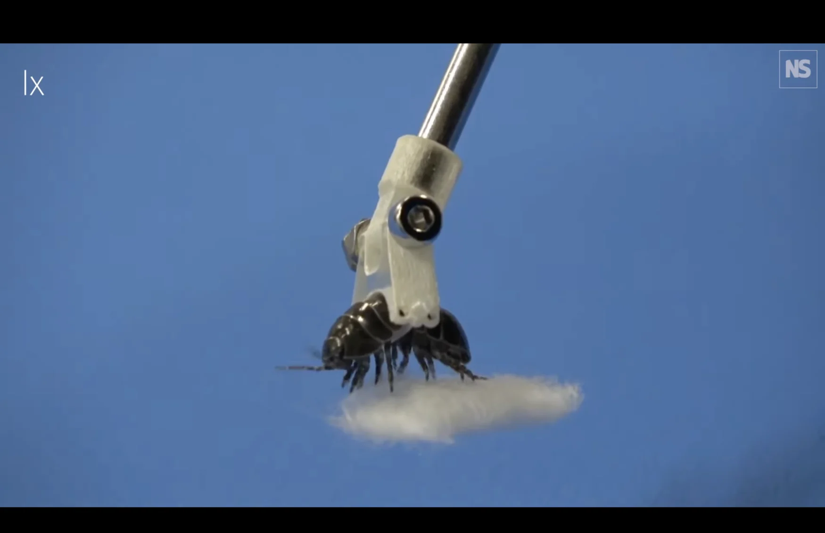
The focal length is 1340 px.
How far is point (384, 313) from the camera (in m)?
0.105
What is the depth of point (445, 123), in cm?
10.8
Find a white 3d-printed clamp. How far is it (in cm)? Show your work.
Pixel: (408, 231)
Opposite edges: (392, 320), (422, 139)
Size in the image = √((422 − 392)² + (320 − 139)²) = 183 px
True size ≈ 1.5 cm
Depth = focal length × true size ÷ size in the image = 1340 × 1.5 ÷ 183 = 11.0 cm
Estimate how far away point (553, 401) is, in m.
0.113
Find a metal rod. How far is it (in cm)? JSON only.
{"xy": [458, 92], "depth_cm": 10.8}
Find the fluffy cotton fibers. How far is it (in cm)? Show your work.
Pixel: (452, 407)
Opposite edges: (331, 420), (581, 395)
Size in the image = √((581 − 331)² + (420 − 395)²) = 251 px
True size ≈ 2.0 cm
Depth = focal length × true size ÷ size in the image = 1340 × 2.0 ÷ 251 = 10.7 cm
